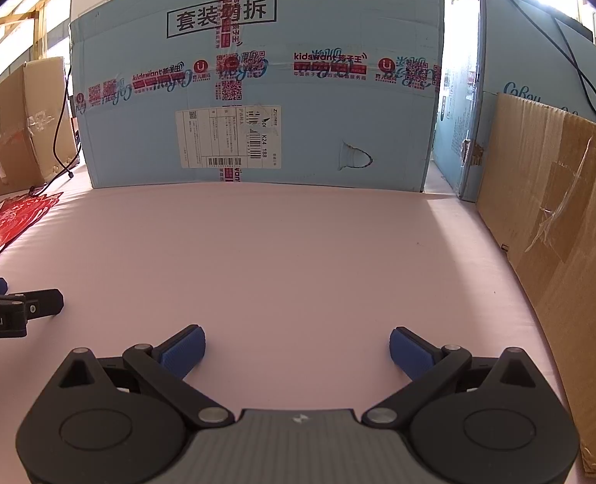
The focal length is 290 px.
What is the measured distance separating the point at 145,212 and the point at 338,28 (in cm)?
28.0

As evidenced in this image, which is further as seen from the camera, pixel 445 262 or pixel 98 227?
pixel 98 227

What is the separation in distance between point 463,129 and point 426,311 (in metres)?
0.25

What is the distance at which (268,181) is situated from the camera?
0.33 meters

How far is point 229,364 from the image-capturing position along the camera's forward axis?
0.447ft

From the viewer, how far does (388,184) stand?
31.6cm

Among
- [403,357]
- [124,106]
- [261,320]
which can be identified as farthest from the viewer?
[124,106]

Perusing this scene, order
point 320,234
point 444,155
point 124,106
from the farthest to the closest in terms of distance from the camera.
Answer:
point 444,155
point 124,106
point 320,234

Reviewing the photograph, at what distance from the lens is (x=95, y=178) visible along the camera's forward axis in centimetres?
34.8

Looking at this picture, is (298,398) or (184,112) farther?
(184,112)

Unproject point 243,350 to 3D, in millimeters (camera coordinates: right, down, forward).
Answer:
(-29, 57, 144)

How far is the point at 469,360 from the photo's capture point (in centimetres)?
7.4

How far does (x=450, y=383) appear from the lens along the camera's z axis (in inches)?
2.58

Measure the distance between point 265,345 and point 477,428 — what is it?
12.0 centimetres

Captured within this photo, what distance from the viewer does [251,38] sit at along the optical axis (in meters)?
0.25

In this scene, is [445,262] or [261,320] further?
[445,262]

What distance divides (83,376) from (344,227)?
0.22 meters

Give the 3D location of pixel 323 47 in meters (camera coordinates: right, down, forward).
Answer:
(0.026, -0.200, 0.245)

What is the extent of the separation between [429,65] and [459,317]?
0.25m

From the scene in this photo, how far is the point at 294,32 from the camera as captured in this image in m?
0.24

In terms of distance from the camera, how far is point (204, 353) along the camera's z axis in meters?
0.14

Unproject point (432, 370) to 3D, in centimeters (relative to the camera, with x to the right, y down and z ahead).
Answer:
(3.9, 3.6, 7.0)

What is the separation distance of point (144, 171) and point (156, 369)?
1.128ft
